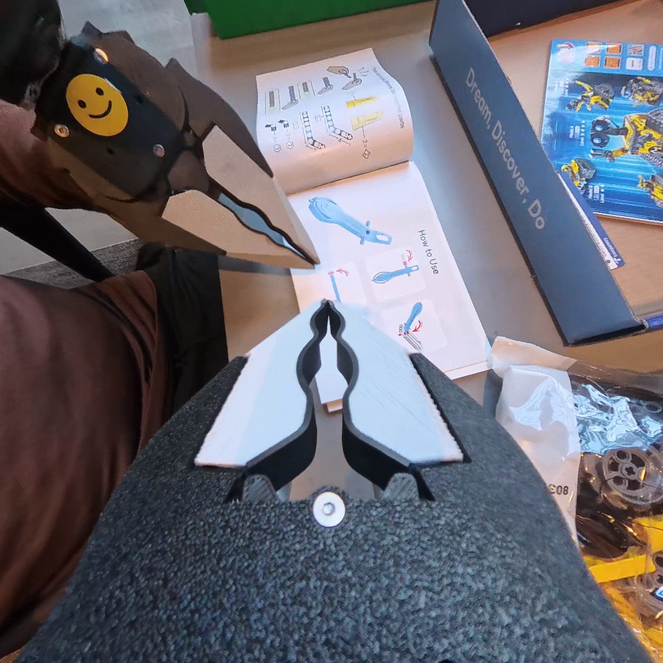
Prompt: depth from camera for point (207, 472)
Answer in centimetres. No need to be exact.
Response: 6 cm

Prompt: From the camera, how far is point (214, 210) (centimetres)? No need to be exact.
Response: 17 cm

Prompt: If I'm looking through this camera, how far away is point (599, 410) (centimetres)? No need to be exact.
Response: 16 cm

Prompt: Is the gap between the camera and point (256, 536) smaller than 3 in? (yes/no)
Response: Yes

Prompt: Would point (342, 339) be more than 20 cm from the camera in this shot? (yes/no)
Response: No

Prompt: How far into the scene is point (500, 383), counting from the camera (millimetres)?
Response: 205 mm

